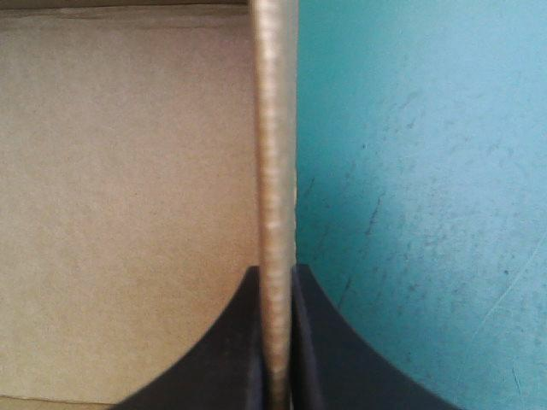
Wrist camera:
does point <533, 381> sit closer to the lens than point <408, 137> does Yes.
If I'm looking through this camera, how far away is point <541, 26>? About 26.9 cm.
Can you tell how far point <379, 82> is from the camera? About 29.6 cm.
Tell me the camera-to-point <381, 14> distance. About 30.9 cm.
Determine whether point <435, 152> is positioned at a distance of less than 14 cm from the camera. No.
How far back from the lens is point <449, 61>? About 28.3 cm.
